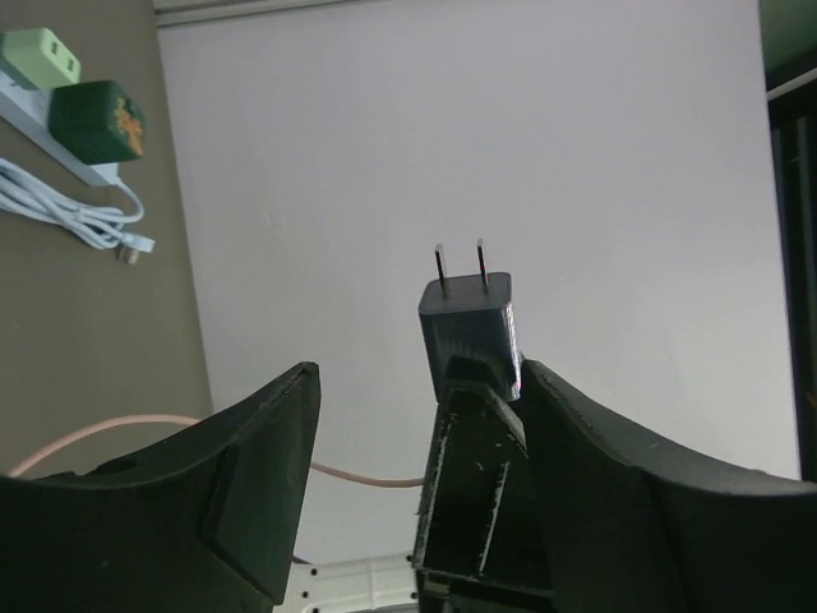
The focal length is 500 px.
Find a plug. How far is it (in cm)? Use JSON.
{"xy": [466, 312], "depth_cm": 14.4}
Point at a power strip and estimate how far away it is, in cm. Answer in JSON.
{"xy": [23, 107], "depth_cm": 42.2}
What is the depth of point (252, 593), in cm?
9.2
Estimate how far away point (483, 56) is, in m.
0.78
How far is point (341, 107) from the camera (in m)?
0.79
